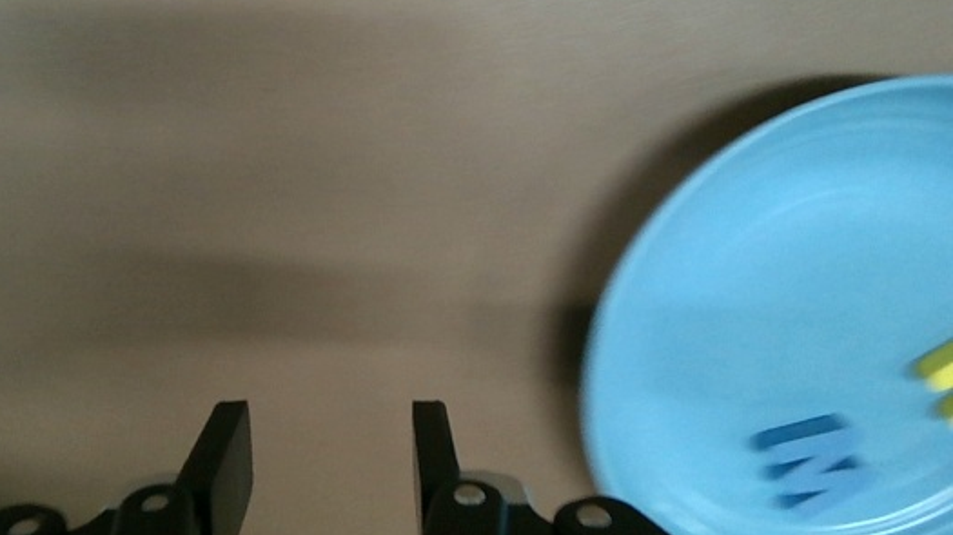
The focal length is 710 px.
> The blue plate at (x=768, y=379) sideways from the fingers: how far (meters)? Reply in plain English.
I'd say 0.153 m to the right.
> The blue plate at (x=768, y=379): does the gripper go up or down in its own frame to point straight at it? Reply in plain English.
It's down in the gripper's frame.
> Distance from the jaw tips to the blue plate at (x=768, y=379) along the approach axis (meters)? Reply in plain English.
Something like 0.083 m.
